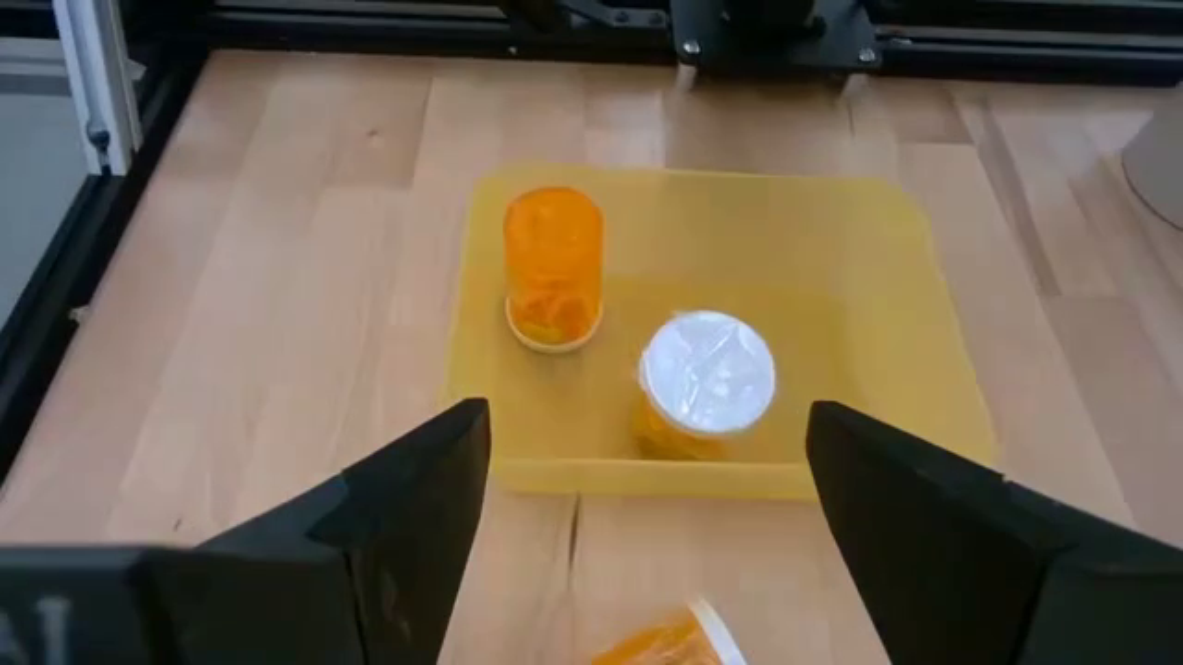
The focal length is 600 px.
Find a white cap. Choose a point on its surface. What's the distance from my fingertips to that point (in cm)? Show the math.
Where the fingertips would meet: pixel (648, 435), depth ≈ 10.9 cm
White cap: pixel (708, 368), depth ≈ 20.8 cm
Forward = object depth − fingertip depth = 20.8 − 10.9 = 9.9 cm
Right of the fingertips ≈ 3.1 cm
Down from the fingertips ≈ -0.6 cm
Total distance = √(forward² + right² + down²) = √(9.9² + 3.1² + (-0.6)²) = 10.4 cm
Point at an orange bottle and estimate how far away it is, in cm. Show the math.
Location: (551, 215)
Edge pixels: (507, 269), (601, 269)
Span in pixels = 601 − 507 = 94 px
Real span ≈ 3.8 cm
Distance from the camera = focal length × real span / span in pixels = 600 × 3.8 / 94 = 24.3 cm
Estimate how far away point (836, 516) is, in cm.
9.6
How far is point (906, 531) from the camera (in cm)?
7.8
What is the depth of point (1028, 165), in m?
0.356
